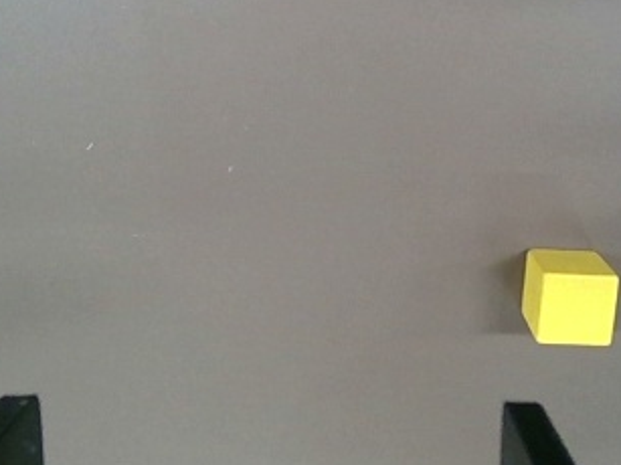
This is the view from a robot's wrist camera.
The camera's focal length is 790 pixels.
- Can you tell how far the point at (332, 354) is from the camera?
A. 35.2cm
B. 58.8cm
- B.
- Checking: how far is the point at (217, 253) from my camera right now?
A. 103.3cm
B. 188.2cm
C. 56.7cm
D. 31.1cm
- C.
- Which one's nearer, the point at (272, 81) or the point at (399, 457)?
A. the point at (272, 81)
B. the point at (399, 457)
- A.
- how far away is the point at (235, 138) from the point at (272, 81)
A. 2.7cm
B. 4.7cm
- B.
- How far back from the lens is the point at (3, 385)?
A. 61.2cm
B. 118.6cm
- A.
- Next, the distance between the point at (332, 354) and the point at (217, 253).
A. 6.8cm
B. 18.8cm
C. 11.3cm
- C.
- How far off is the point at (235, 138) from whoever took this picture?
A. 53.9cm
B. 252.6cm
C. 24.9cm
D. 116.7cm
- A.
